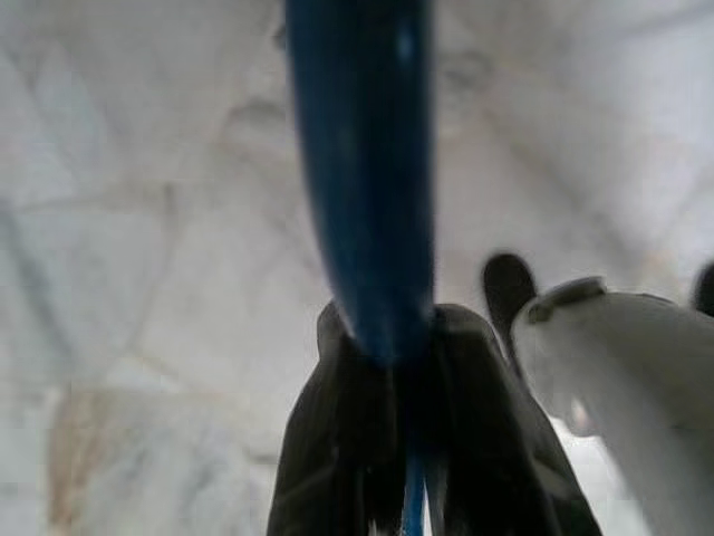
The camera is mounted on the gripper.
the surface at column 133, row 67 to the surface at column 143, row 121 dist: 105 mm
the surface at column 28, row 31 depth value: 844 mm
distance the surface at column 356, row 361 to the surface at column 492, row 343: 22 mm
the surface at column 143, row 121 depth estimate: 794 mm
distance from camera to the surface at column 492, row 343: 71 mm
